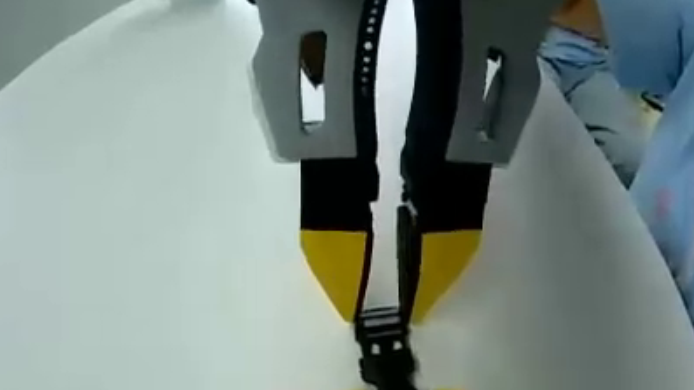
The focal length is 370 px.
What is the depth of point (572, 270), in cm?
16.6
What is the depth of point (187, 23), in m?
0.512
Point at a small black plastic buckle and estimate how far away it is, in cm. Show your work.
Pixel: (388, 364)
Edge pixels: (362, 376), (414, 366)
Apparent size = √((414 - 362)² + (376 - 366)²) = 53 px
Actual size ≈ 2.0 cm
Distance = focal length × actual size / apparent size = 370 × 2.0 / 53 = 14.0 cm
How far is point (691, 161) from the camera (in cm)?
18.9
